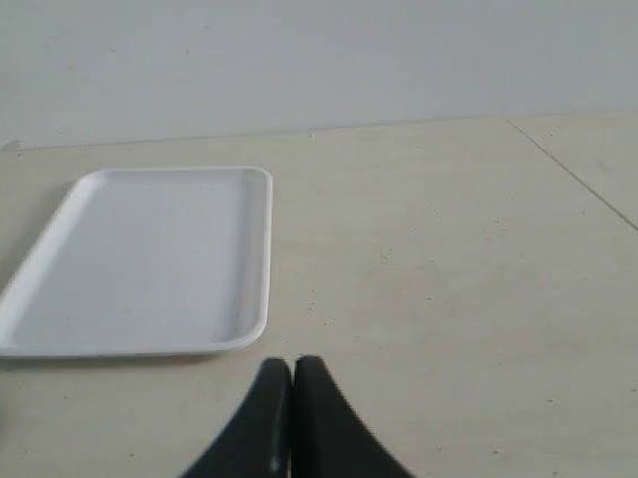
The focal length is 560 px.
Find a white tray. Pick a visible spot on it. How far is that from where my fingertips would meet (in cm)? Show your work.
Where the fingertips would meet: pixel (292, 396), depth ≈ 12.0 cm
White tray: pixel (147, 263), depth ≈ 45.6 cm
Forward = object depth − fingertip depth = 45.6 − 12.0 = 33.6 cm
Right of the fingertips ≈ -12.0 cm
Down from the fingertips ≈ -2.0 cm
Distance = √(forward² + right² + down²) = √(33.6² + (-12.0)² + (-2.0)²) = 35.7 cm
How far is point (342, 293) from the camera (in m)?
0.422
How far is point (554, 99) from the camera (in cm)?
69.2
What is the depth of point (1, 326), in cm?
39.1
